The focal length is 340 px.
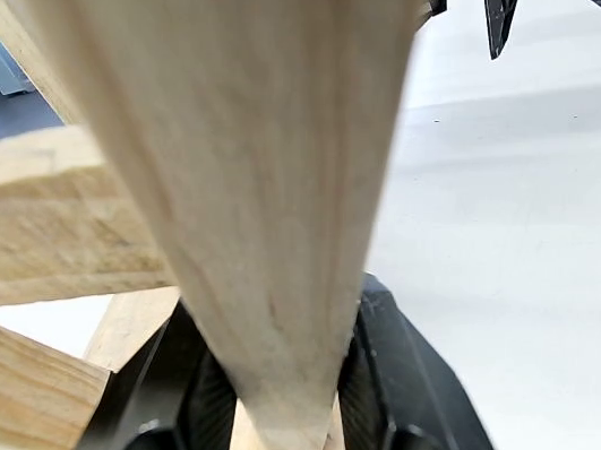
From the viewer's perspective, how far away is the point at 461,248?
197mm

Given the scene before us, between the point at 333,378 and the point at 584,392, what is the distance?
0.12 m

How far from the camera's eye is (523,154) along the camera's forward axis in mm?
253

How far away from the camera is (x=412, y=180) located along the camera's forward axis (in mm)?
259

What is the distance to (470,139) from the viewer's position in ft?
0.93

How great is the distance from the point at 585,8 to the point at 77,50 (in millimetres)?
599

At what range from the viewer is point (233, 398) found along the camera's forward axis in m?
0.07

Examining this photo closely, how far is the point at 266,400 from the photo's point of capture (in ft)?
0.23

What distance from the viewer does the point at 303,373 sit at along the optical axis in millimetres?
63

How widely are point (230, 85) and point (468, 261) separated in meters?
0.19

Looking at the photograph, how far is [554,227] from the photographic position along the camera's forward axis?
0.19 meters

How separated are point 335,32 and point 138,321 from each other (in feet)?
0.67

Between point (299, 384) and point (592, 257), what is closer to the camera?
point (299, 384)

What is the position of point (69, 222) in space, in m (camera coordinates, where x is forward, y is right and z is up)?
(0.050, -0.033, 0.000)

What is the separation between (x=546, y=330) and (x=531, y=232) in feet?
0.22

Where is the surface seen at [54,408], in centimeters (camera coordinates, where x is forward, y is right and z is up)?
(11.3, -8.5, -6.4)

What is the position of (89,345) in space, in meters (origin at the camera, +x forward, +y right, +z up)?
(0.188, -0.119, -0.068)

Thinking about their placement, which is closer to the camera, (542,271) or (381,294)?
(381,294)

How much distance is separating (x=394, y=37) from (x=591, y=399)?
0.524 feet

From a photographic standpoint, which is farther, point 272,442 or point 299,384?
point 272,442

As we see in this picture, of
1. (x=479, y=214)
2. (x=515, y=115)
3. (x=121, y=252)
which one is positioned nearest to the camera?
(x=121, y=252)

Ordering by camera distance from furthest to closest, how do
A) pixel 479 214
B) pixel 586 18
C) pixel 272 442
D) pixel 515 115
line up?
pixel 586 18, pixel 515 115, pixel 479 214, pixel 272 442

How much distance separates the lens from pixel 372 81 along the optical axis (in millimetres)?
34
